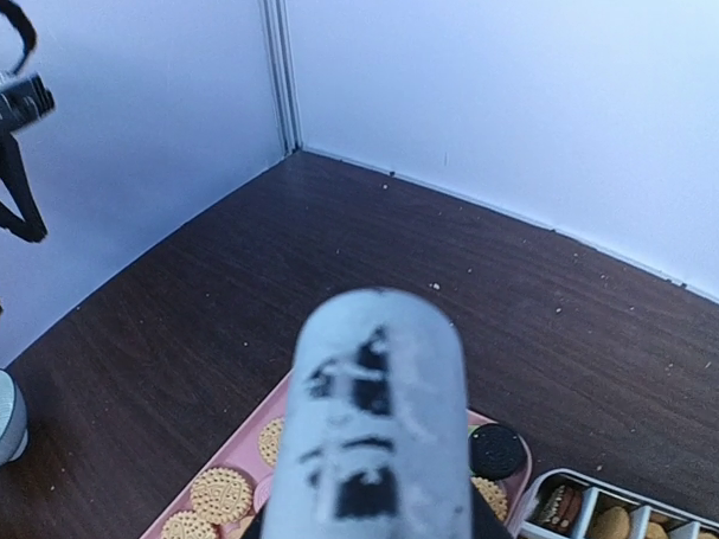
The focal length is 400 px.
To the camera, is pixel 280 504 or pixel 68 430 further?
pixel 68 430

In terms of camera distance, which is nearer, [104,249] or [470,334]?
[470,334]

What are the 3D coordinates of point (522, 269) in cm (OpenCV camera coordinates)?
(19.2, 0.0, 44.6)

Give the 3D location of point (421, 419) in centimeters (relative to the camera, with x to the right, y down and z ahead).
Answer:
(1.1, 2.8, 7.1)

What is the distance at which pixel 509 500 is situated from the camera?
0.25 metres

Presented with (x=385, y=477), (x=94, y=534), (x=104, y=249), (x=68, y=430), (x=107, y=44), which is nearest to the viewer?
(x=385, y=477)

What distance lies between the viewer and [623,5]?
301mm

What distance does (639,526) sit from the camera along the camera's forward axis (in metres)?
0.19

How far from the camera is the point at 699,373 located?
31.3 centimetres

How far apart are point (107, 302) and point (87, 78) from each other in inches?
11.32

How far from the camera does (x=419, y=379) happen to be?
0.253 ft

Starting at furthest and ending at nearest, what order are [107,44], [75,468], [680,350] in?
[107,44] > [680,350] > [75,468]

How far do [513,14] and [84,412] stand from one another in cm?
64.4

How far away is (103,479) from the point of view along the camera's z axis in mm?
276

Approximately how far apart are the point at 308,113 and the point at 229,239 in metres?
0.30

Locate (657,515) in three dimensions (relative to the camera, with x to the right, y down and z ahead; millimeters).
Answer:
(219, 183, 200)

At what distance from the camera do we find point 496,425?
0.942 ft

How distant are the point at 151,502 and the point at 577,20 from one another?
636 millimetres

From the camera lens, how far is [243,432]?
0.31 meters

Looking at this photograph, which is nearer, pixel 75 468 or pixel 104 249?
pixel 75 468

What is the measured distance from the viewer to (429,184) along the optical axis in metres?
0.62

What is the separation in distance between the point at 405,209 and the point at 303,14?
0.36 meters

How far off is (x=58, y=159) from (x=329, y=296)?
15.34 inches
